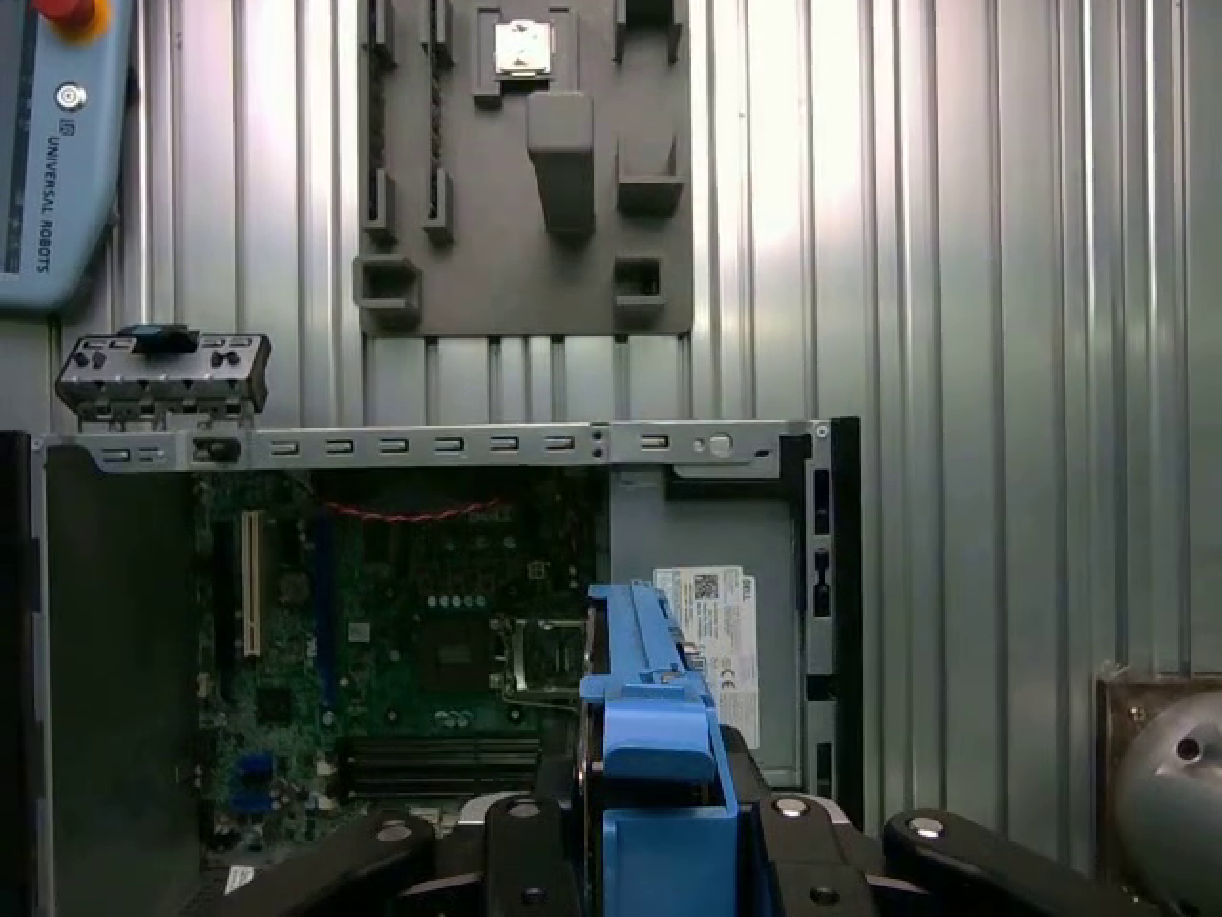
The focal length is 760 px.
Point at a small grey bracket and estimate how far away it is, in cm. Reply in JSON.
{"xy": [163, 373], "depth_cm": 34.0}
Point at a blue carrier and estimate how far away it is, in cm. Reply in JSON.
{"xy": [661, 772], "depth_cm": 11.5}
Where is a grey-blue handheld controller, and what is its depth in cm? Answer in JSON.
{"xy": [60, 155], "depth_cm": 43.9}
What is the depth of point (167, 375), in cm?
34.0
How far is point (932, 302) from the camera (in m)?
0.480
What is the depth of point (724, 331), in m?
0.478
